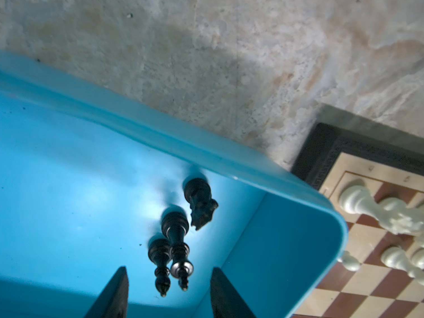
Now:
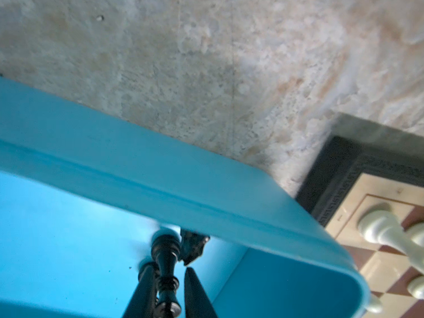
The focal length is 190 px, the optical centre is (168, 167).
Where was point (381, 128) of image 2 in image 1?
[355, 117]
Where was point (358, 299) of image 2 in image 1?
[339, 239]
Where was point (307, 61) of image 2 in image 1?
[296, 59]
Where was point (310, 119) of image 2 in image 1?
[299, 108]
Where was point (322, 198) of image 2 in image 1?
[310, 175]
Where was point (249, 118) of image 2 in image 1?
[249, 105]
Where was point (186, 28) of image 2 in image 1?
[200, 27]
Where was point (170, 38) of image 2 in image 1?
[186, 35]
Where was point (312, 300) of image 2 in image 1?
[303, 252]
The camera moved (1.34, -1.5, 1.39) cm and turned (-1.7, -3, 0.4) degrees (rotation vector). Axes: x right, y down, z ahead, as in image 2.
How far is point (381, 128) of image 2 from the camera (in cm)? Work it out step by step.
In image 1: (355, 117)
Lens distortion: small
Corrected for the turn = (355, 117) rotated by (1.7, 3, -0.4) degrees = (377, 106)
Shift in y = 106 - 128 = -22 px
Pixels from centre = 106 - 167 = -61 px
Depth = (focal length × move down - pixels from centre × move ahead) / shift = (190 × (-1.5) - (-61) × 1.39) / (-22) = (-285 - (-84.79)) / (-22) = -200.21 / (-22) = 9.1 cm
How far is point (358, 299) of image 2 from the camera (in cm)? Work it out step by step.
In image 1: (339, 239)
Lens distortion: small, but non-square pixels can throw off triangulation
Depth by eye ≈ 6.2 cm
